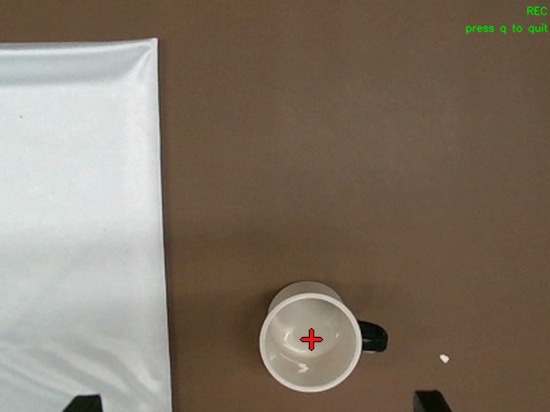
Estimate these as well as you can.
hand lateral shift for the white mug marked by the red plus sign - Right: 3.2 centimeters
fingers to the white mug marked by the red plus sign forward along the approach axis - 40.0 centimeters
